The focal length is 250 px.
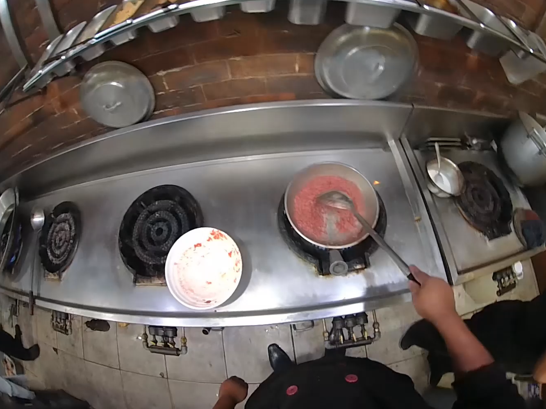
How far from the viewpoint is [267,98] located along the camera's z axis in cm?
78.6

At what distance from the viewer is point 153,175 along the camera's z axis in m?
0.874

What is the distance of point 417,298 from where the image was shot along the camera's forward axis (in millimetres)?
404

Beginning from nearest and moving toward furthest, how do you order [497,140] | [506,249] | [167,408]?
[506,249], [497,140], [167,408]

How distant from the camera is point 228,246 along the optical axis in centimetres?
70.3

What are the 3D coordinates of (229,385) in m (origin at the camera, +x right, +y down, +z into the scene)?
(-0.147, 0.493, 0.561)

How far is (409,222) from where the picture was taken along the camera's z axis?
73.8 centimetres

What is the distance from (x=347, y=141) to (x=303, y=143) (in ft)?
0.577

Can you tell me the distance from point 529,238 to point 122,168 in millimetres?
1658

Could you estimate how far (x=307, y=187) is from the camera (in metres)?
0.764

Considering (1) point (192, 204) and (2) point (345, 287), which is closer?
(2) point (345, 287)

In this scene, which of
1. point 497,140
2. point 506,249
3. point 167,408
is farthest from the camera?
point 167,408

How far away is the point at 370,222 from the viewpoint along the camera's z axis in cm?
69.6

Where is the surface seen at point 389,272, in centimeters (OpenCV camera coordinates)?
(33.9, 20.2, 66.7)

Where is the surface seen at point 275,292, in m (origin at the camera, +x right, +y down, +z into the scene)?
(0.002, 0.245, 0.677)

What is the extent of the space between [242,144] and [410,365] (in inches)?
56.24

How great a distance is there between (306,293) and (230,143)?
556 mm

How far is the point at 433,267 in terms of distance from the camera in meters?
0.638

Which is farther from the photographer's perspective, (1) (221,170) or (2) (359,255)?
(1) (221,170)

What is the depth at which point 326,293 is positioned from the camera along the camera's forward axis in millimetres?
655

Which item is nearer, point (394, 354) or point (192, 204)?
point (192, 204)

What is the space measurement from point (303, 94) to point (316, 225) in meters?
0.434

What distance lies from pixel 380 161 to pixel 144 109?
34.52 inches
